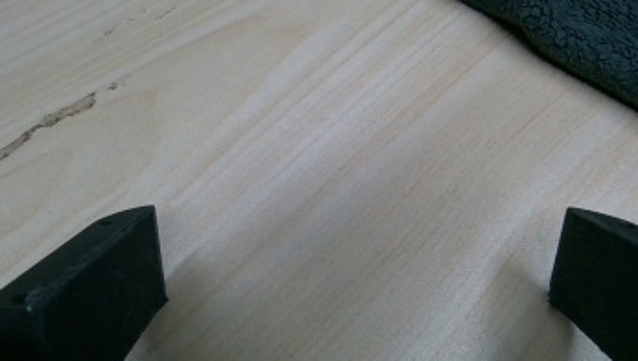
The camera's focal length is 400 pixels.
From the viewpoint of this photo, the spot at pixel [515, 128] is 120 millimetres away.
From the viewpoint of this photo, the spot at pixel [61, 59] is 132 millimetres away.
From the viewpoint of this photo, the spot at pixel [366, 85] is 127 millimetres away.
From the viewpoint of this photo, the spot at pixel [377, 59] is 133 millimetres away.
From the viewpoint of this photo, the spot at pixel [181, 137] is 118 millimetres away.
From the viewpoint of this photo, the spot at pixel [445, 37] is 137 millimetres away.
